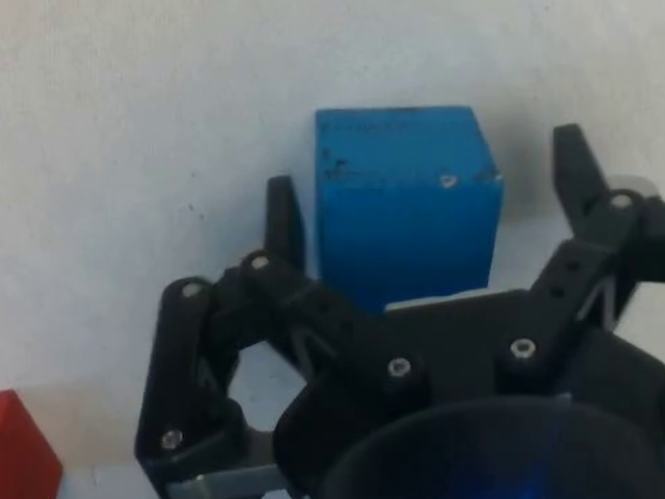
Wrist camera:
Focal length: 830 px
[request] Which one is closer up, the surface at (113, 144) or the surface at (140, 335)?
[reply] the surface at (113, 144)
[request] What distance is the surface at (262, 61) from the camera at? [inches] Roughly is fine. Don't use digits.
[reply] ten inches
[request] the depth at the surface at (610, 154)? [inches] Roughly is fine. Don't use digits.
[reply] eleven inches
